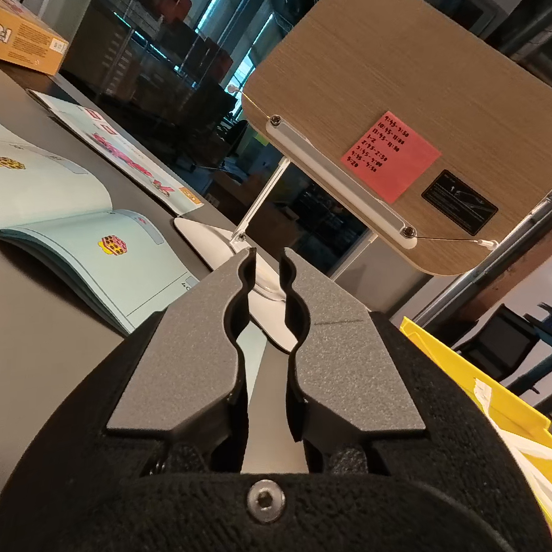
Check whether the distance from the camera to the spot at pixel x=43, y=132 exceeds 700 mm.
No.
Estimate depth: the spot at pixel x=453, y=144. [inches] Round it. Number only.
14
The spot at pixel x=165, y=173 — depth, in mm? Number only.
514
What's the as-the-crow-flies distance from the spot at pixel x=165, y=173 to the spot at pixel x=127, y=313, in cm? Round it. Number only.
37
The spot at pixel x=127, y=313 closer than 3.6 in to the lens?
No.
